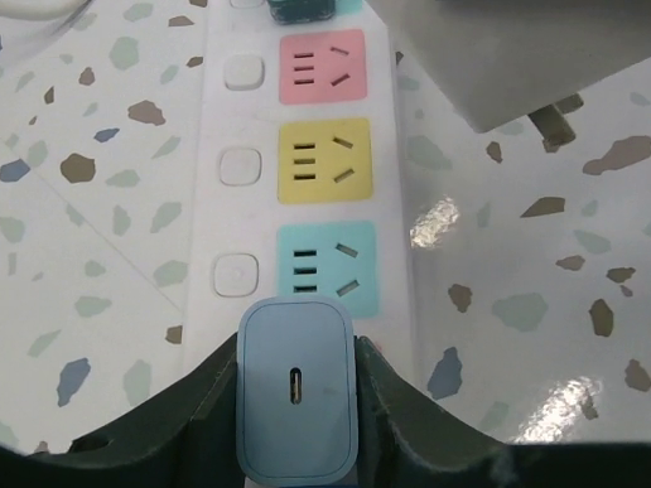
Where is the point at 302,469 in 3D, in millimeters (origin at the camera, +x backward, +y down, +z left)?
(-107, 50, 5)

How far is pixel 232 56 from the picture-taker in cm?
19.8

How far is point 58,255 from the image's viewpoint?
0.21 m

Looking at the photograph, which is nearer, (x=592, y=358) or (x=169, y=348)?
(x=592, y=358)

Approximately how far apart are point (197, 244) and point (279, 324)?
69 mm

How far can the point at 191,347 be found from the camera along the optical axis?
0.16 metres

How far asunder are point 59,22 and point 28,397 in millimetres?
193

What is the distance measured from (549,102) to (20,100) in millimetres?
250

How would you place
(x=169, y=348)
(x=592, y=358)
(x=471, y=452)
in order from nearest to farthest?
(x=471, y=452) → (x=592, y=358) → (x=169, y=348)

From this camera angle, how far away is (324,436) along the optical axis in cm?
10.9

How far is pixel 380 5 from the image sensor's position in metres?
0.10

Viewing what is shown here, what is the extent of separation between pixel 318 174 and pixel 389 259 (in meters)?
0.04

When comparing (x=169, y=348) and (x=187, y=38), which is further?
(x=187, y=38)

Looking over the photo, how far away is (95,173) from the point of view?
0.23 m

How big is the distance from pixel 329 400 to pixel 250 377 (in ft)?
0.06

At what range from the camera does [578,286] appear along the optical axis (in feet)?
0.60

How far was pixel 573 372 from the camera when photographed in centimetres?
17.2

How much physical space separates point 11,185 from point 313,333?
188 millimetres

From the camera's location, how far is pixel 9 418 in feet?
0.63

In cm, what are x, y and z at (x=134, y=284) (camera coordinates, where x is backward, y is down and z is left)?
(-20.5, 1.7, 8.0)

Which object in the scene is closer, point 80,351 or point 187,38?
point 80,351

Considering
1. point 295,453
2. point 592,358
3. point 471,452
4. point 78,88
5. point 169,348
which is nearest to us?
point 471,452

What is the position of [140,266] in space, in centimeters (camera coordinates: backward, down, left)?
(-20.7, 1.0, 7.8)
